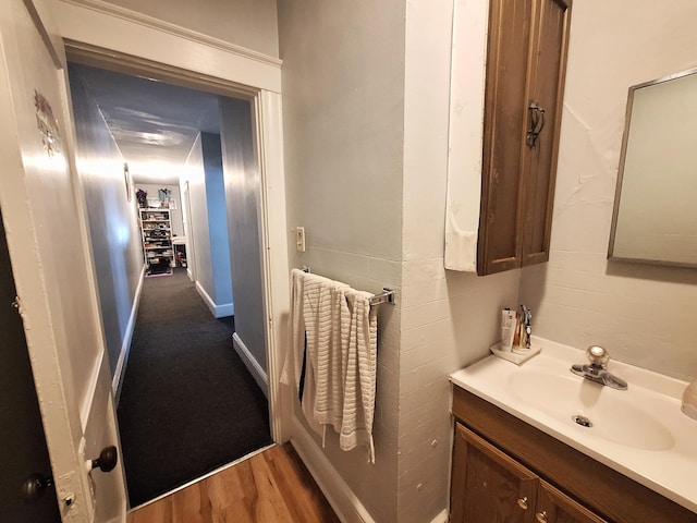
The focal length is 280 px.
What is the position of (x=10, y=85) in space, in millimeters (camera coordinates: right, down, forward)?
(-514, -267, 426)

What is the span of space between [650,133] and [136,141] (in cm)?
503

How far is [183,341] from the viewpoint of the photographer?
3119 millimetres

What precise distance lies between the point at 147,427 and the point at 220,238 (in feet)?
7.81

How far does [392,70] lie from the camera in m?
0.82

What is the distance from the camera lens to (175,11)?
1119mm

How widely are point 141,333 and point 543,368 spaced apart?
399cm

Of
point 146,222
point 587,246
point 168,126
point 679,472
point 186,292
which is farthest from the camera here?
point 146,222

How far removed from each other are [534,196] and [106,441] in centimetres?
175

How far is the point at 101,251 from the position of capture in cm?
222

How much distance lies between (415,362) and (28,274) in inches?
37.7

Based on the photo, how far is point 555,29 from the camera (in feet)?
3.20

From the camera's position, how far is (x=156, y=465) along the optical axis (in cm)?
158

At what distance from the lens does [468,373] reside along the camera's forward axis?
1095mm

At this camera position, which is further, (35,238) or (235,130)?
(235,130)

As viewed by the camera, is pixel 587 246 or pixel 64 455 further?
pixel 587 246

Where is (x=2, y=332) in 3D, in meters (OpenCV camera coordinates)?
(-0.72, 0.15, 0.58)

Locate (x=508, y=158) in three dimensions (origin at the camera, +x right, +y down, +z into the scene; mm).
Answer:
(500, -322, 877)

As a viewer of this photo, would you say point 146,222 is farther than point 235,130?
Yes

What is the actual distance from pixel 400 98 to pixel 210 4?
1.02 meters

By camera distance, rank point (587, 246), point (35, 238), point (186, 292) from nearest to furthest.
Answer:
point (35, 238), point (587, 246), point (186, 292)

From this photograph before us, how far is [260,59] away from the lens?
1.32 meters

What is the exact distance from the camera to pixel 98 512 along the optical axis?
751 millimetres
